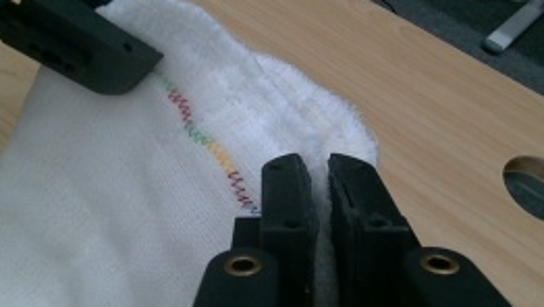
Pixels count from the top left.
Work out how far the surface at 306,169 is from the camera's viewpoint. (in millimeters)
101 mm
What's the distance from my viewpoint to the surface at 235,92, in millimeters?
120 mm
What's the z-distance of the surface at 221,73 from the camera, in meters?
0.124 m
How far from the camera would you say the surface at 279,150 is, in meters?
0.107 m
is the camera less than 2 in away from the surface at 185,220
no
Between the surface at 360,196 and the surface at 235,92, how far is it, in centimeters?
5.1 cm
